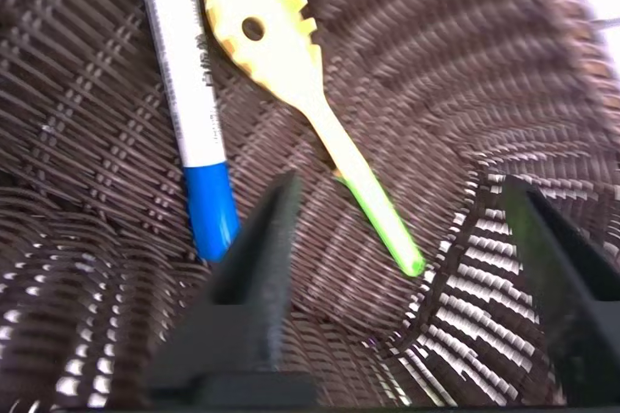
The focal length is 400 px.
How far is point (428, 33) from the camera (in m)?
0.18
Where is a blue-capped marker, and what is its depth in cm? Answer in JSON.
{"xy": [189, 108], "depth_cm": 15.0}
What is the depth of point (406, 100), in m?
0.22
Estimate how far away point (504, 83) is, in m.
0.18
